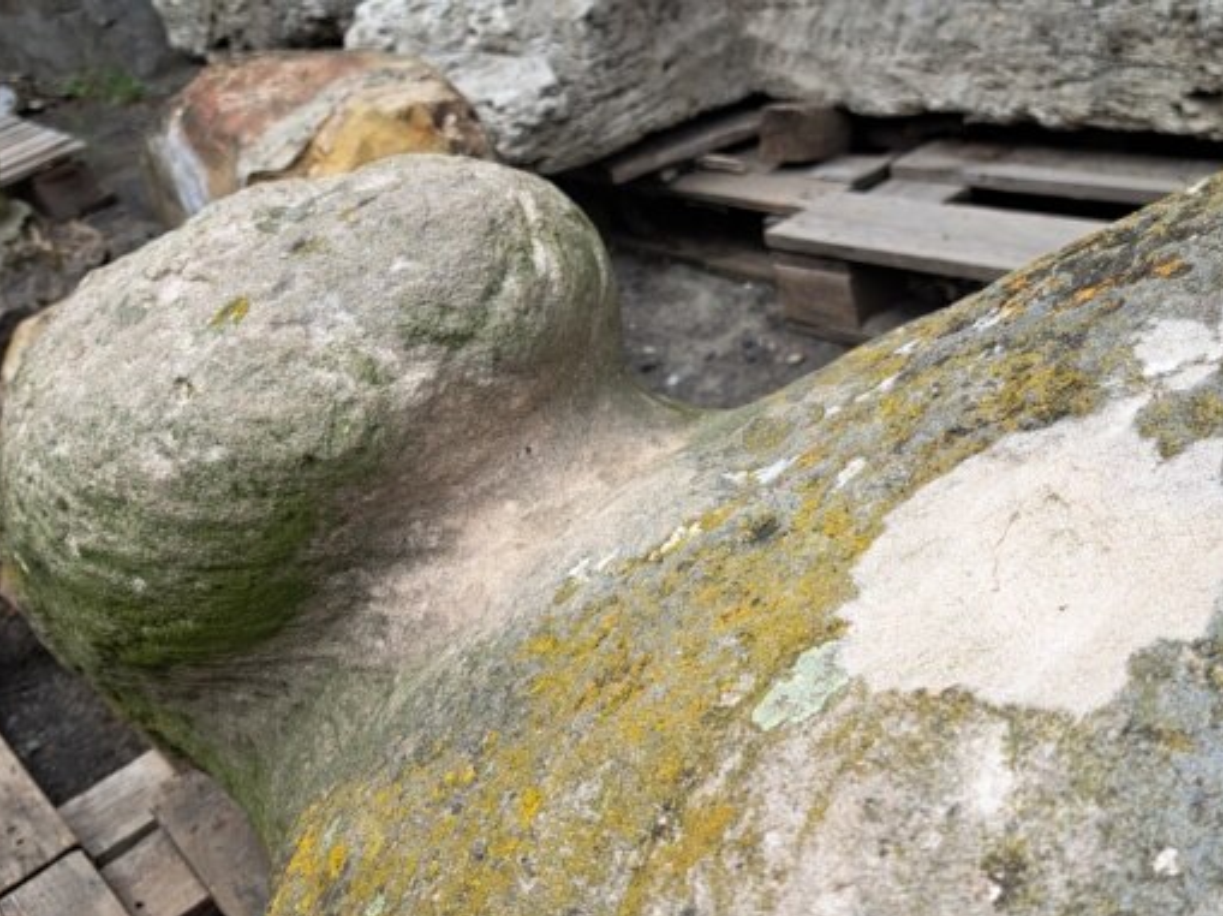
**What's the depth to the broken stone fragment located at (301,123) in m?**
2.94

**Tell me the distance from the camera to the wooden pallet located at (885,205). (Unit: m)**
2.93

